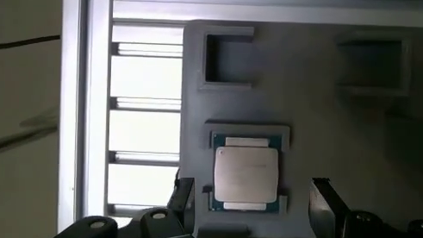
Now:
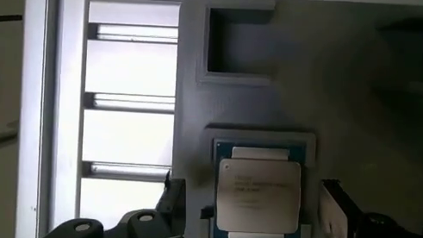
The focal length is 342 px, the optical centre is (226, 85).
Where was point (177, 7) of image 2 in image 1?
[181, 29]
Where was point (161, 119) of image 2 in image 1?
[170, 116]
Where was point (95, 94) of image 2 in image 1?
[117, 98]
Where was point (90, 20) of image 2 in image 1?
[113, 40]
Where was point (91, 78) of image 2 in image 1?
[115, 86]
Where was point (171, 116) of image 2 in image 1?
[178, 114]
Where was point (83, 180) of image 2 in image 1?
[110, 166]
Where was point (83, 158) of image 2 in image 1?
[110, 148]
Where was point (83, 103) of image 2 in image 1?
[108, 106]
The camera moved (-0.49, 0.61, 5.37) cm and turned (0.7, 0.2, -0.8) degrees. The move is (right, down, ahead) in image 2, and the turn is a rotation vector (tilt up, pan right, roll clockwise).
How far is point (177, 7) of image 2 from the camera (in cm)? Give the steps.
Match in image 1: (181, 29)
Lens distortion: small
Without the rotation = (181, 29) rotated by (-0.7, -0.2, 0.8) degrees = (181, 33)
Shift in y = 33 − 7 = 26 px
Pixels from centre = 33 − 85 = -52 px
Depth = (focal length × move down − pixels from centre × move ahead) ÷ shift = (342 × 0.61 − (-52) × 5.37) ÷ 26 = (208.62 − (-279.24)) ÷ 26 = 487.86 ÷ 26 = 18.8 cm
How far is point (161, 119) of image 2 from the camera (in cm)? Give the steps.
Match in image 1: (170, 116)
Lens distortion: small
Without the rotation = (170, 116) rotated by (-0.7, -0.2, 0.8) degrees = (168, 119)
Shift in x = 168 − 161 = 7 px, too small to triangulate
Depth ≈ 19.4 cm
